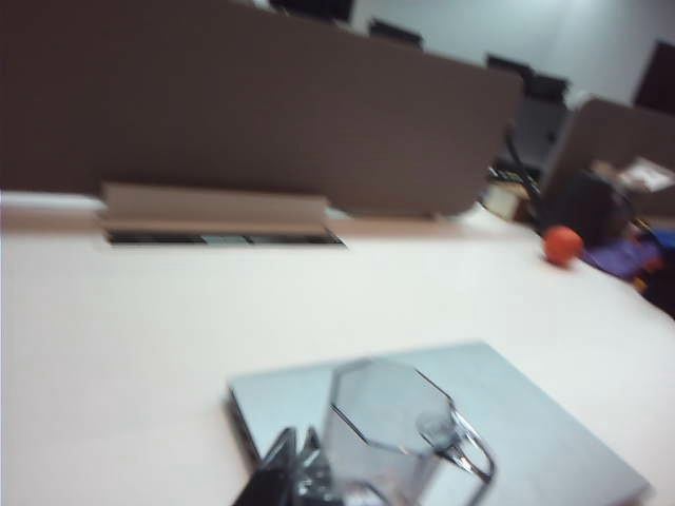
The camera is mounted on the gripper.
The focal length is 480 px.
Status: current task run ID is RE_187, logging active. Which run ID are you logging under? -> RE_187
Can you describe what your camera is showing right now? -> I see a white desk with a clear glass mug tilted at my gripper, over a flat silver-grey object that looks like a closed laptop. A dark divider runs along the back of the desk, and a reddish-orange ball sits near some clutter on the right. The picture is rather blurry, with dark screen-like shapes beyond the divider.
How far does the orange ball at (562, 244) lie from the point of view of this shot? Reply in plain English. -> The depth of the orange ball at (562, 244) is 100.5cm.
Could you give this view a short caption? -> A blurry view of an office desk from a robot's gripper.
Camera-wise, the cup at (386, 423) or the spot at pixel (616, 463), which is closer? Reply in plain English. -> Of the cup at (386, 423) and the spot at pixel (616, 463), nearest the camera position is the cup at (386, 423).
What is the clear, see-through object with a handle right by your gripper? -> It is a glass mug.
